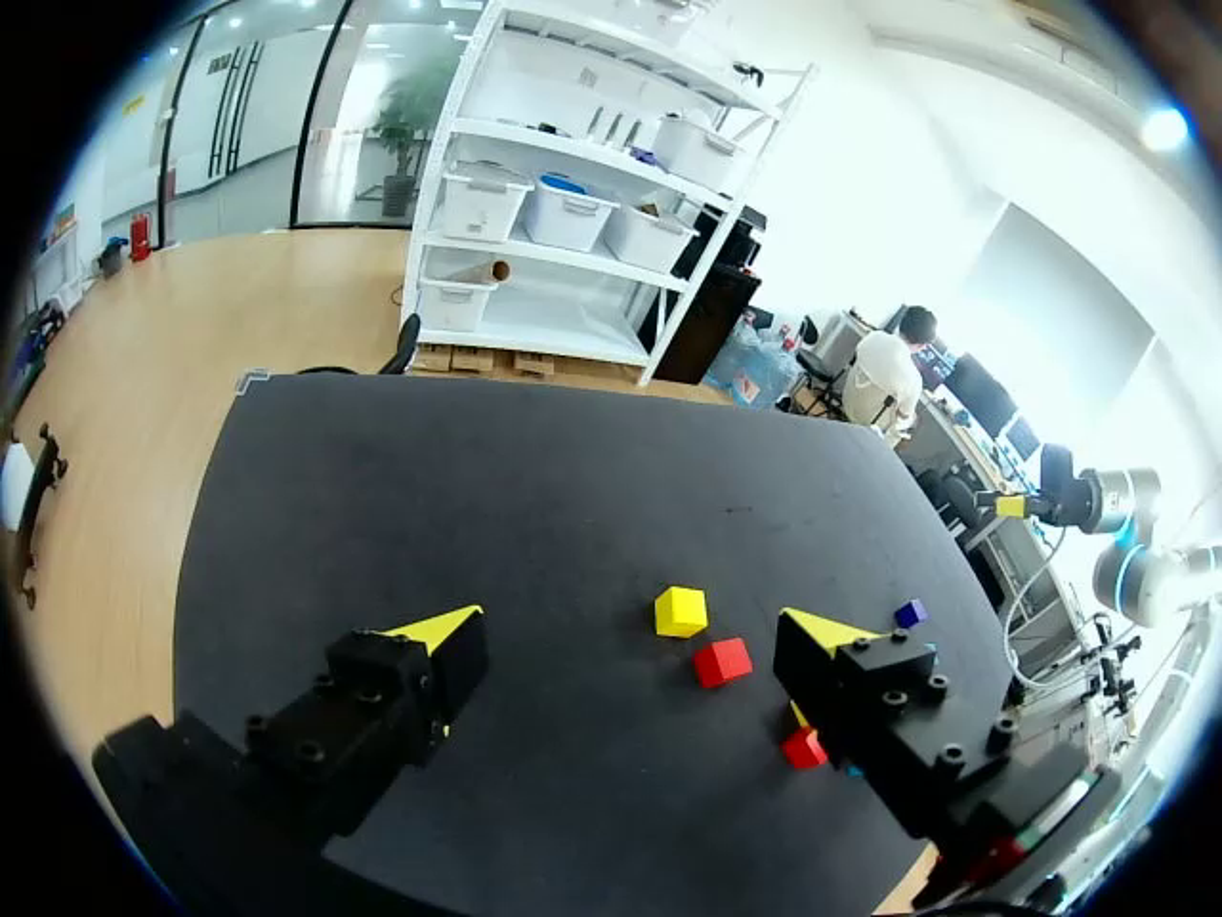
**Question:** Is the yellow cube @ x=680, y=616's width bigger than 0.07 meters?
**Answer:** no

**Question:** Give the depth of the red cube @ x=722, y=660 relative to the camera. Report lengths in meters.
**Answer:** 0.272

